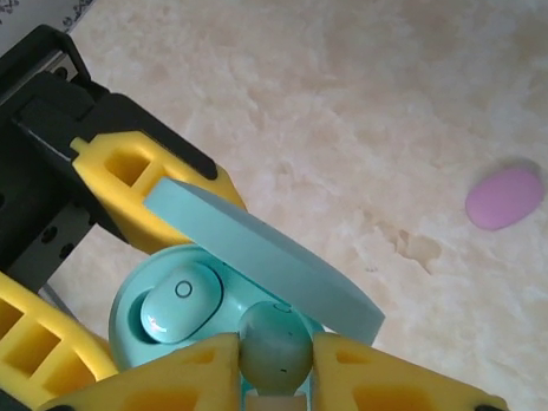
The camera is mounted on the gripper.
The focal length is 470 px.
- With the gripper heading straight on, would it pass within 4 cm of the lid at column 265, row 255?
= yes
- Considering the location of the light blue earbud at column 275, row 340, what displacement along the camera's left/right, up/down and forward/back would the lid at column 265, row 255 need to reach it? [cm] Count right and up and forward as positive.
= (0.2, -1.5, -0.7)
